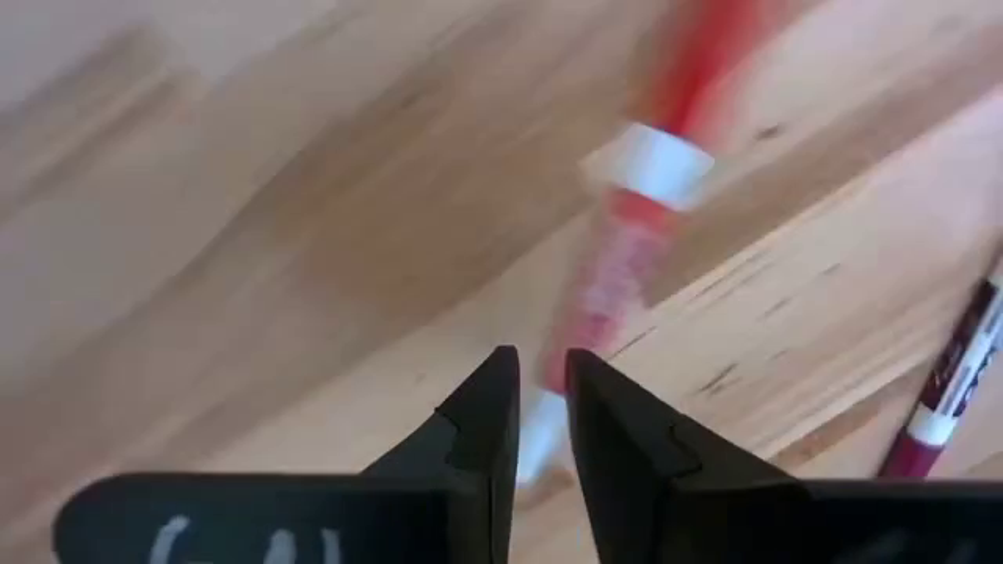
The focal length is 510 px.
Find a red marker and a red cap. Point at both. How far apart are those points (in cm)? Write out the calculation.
Red marker: at (966, 357), depth ≈ 16.7 cm
Red cap: at (911, 459), depth ≈ 19.2 cm
Offset across the image ≈ 4.3 cm
Depth offset = 19.2 − 16.7 = 2.5 cm
Distance = √(offset across the image² + depth offset²) = √(4.3² + 2.5²) = 5.0 cm
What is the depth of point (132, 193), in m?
0.081
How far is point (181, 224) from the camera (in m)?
0.085
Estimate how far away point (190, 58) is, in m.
0.074
